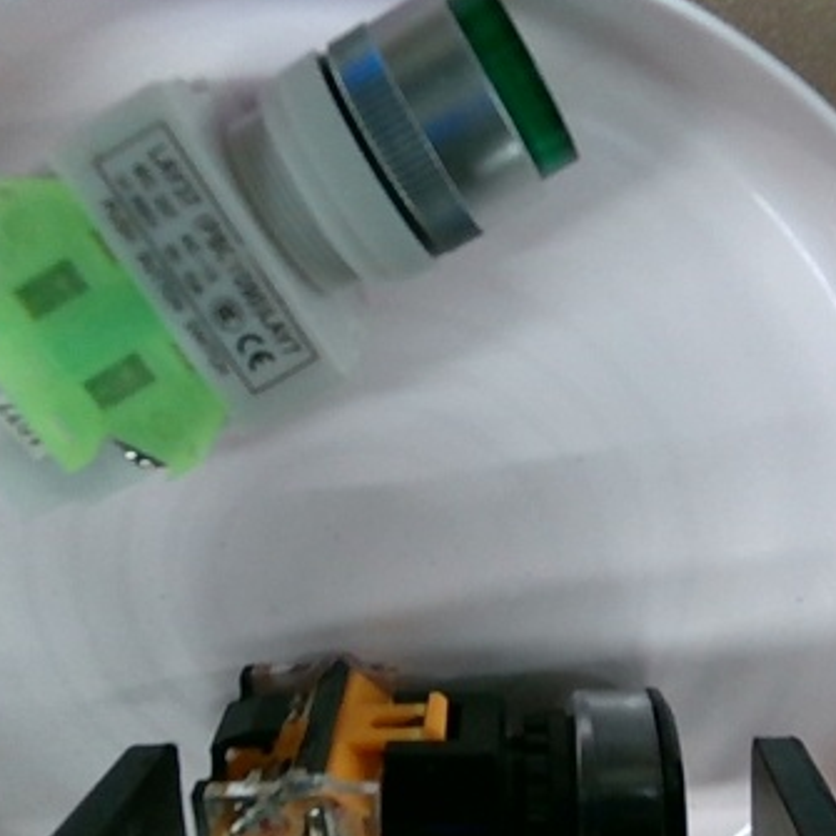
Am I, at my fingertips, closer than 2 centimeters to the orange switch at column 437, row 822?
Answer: Nope
